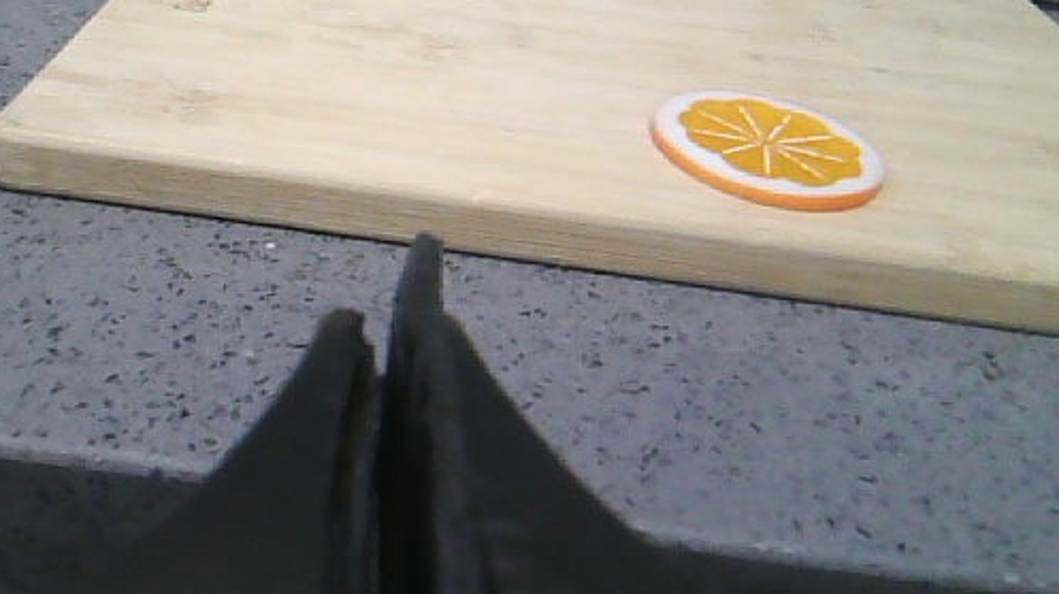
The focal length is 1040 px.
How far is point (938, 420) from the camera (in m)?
0.218
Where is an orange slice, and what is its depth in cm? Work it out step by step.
Pixel: (778, 154)
Opposite edges: (656, 113), (879, 187)
Apparent size = sqrt((879 - 656)^2 + (187 - 113)^2) = 235 px
Physical size: about 5.8 cm
Distance = focal length * physical size / apparent size = 1040 * 5.8 / 235 = 25.7 cm
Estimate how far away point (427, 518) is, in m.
0.086
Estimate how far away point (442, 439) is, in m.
0.090
